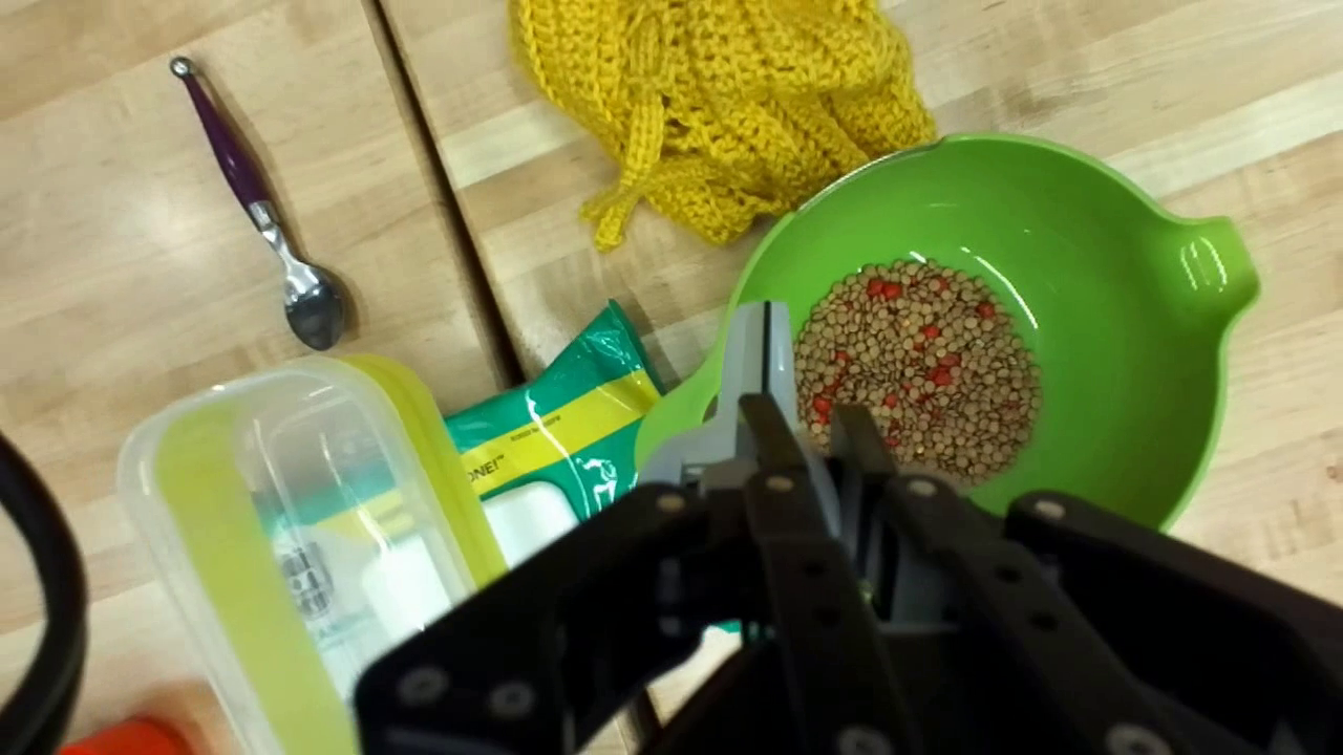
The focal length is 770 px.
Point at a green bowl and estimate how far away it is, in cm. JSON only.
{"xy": [1126, 281], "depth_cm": 31.1}
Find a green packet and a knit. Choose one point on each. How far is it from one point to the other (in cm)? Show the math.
Green packet: pixel (552, 431), depth ≈ 35.7 cm
Knit: pixel (739, 95), depth ≈ 31.0 cm
Gap in the image plane ≈ 16.1 cm
Depth gap = 35.7 - 31.0 = 4.7 cm
Distance = √(gap in the image plane² + depth gap²) = √(16.1² + 4.7²) = 16.8 cm
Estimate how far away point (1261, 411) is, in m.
0.372
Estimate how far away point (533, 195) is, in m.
0.396
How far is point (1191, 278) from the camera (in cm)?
28.9
